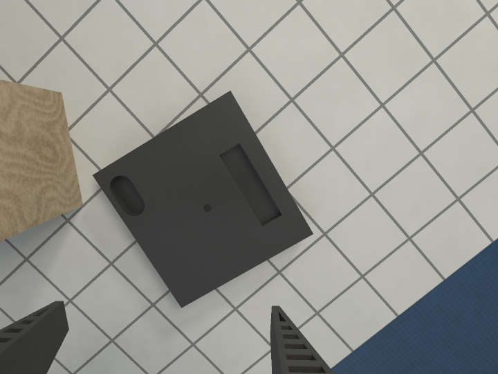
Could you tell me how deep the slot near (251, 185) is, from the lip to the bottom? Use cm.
0.9

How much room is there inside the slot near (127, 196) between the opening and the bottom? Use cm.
1.2

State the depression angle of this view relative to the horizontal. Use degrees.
81

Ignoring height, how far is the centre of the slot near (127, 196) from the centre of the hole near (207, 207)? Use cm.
6.6

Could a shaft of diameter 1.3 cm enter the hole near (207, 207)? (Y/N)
N.

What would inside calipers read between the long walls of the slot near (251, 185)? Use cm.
1.9

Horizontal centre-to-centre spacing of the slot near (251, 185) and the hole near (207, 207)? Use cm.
4.1

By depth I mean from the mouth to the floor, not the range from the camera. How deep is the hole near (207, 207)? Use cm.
0.4

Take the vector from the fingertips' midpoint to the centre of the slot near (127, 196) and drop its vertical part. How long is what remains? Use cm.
7.1

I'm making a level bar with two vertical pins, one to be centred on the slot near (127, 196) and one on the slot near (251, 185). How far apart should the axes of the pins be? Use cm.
10.2

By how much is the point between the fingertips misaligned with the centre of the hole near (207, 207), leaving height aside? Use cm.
0.7

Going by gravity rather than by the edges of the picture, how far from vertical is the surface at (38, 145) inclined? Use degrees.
0

